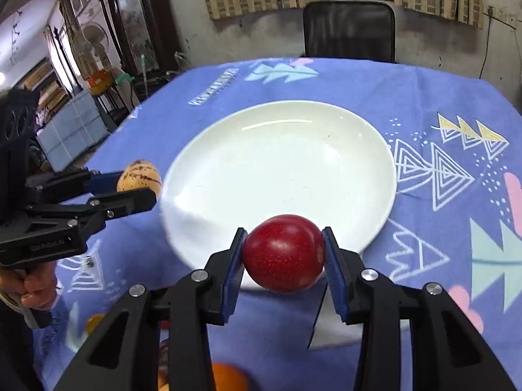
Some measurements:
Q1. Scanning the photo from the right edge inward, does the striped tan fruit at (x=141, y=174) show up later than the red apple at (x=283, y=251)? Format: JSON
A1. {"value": "yes"}

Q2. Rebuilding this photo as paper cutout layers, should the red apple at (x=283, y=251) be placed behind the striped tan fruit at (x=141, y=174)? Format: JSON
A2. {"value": "no"}

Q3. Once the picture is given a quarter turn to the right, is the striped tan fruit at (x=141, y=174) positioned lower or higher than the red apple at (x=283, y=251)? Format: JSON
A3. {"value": "higher"}

